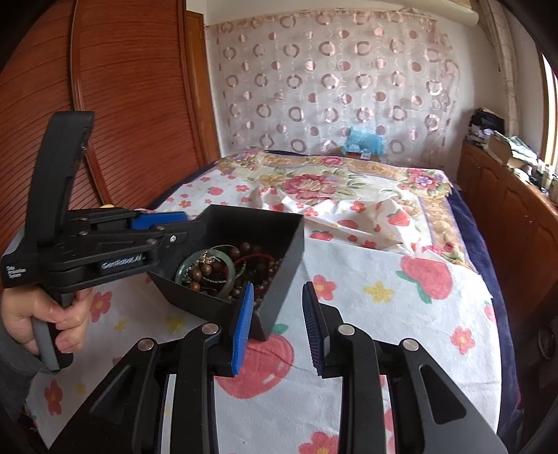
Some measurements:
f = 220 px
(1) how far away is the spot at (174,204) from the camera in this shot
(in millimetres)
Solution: The camera sees the spot at (174,204) at a depth of 831 mm.
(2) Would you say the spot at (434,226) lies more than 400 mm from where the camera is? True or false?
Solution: True
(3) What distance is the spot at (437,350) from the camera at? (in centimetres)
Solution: The distance from the camera to the spot at (437,350) is 14.2 cm.
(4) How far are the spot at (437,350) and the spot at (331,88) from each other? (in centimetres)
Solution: Going straight from the spot at (437,350) to the spot at (331,88) covers 198.4 cm.
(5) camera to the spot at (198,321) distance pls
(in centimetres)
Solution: The camera sees the spot at (198,321) at a depth of 20.1 cm.
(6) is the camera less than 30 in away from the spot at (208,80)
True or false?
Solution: False
